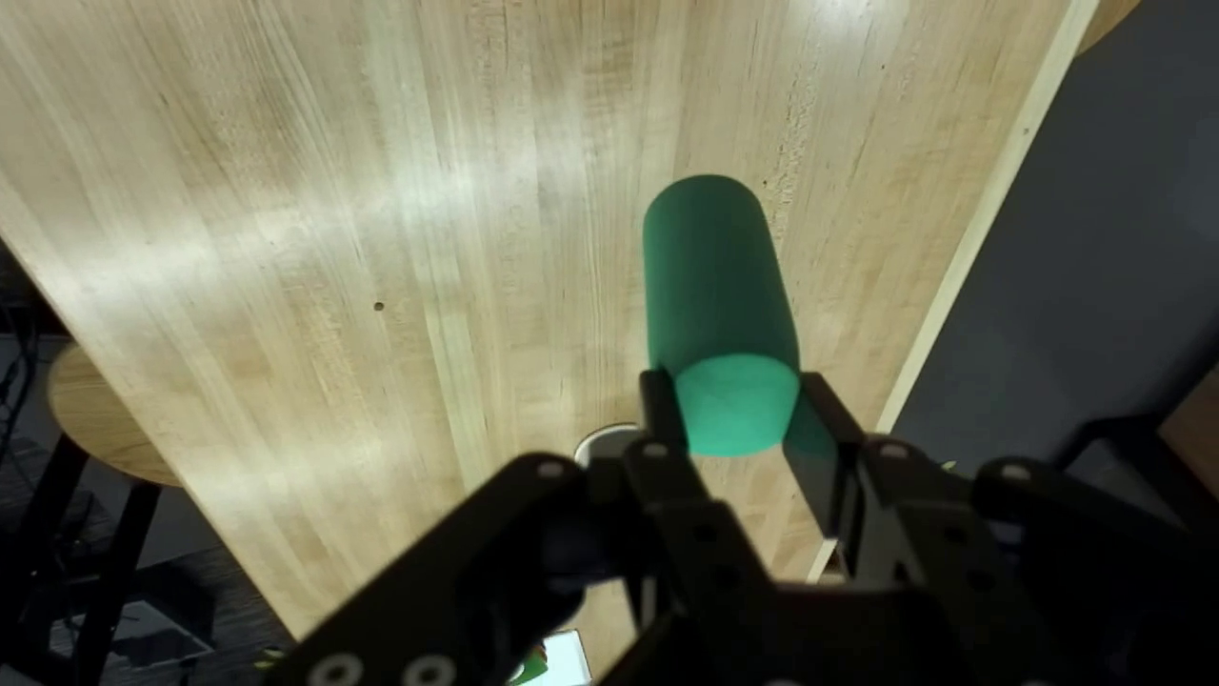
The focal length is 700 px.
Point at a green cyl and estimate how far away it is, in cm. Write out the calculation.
Position in the image: (721, 327)
Edge pixels: (647, 324), (789, 307)
Apparent size = √((789 − 647)² + (324 − 307)²) = 143 px
Real size ≈ 3.5 cm
Distance from the camera = focal length × real size ÷ apparent size = 700 × 3.5 ÷ 143 = 17.1 cm
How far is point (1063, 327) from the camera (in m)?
2.087
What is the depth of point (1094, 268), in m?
1.928
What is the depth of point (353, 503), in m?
0.594
